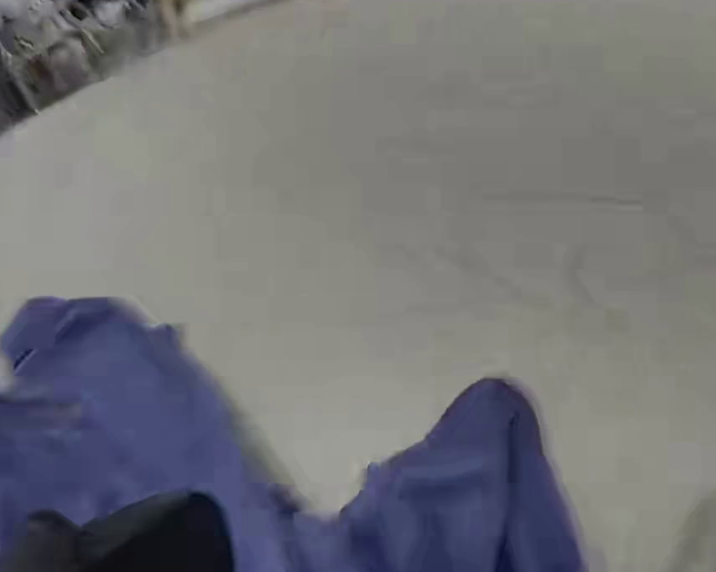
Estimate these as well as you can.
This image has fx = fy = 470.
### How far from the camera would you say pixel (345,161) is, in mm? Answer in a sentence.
From where the picture was taken, pixel (345,161) is about 354 millimetres away.

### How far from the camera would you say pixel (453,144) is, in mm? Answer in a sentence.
From where the picture was taken, pixel (453,144) is about 330 millimetres away.

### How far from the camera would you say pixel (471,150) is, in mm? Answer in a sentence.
From where the picture was taken, pixel (471,150) is about 319 millimetres away.

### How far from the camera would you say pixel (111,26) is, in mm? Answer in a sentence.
From where the picture was taken, pixel (111,26) is about 1635 millimetres away.

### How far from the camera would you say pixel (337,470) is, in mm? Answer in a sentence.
From where the picture was taken, pixel (337,470) is about 209 millimetres away.

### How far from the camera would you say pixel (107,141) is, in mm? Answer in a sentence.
From where the picture was taken, pixel (107,141) is about 556 millimetres away.

